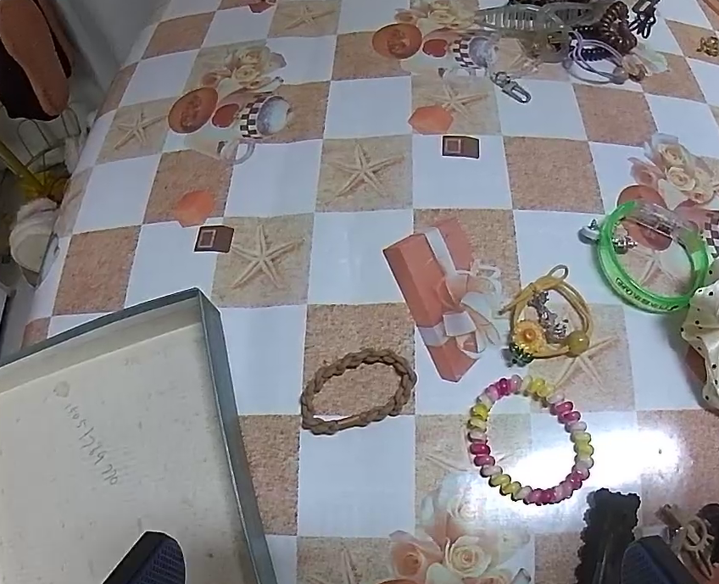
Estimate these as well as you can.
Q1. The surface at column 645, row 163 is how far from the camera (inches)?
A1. Approximately 13.3 in.

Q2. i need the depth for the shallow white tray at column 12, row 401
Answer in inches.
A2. About 11.8 in from the camera.

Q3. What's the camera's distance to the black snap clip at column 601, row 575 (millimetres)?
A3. The black snap clip at column 601, row 575 sits about 221 mm away.

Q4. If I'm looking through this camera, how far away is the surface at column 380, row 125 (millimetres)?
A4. Around 370 mm.

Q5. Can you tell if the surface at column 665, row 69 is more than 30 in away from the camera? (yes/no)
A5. No.

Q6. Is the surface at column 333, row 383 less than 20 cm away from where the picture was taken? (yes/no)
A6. No.

